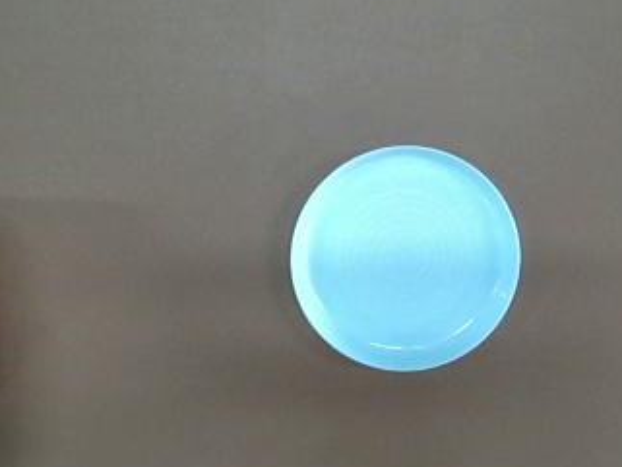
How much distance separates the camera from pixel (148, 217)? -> 62.5 cm
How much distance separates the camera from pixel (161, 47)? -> 60.3 cm
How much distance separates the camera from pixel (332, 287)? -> 61.9 cm
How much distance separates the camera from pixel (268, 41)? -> 59.9 cm
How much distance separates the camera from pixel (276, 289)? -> 62.9 cm
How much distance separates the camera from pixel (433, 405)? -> 63.8 cm
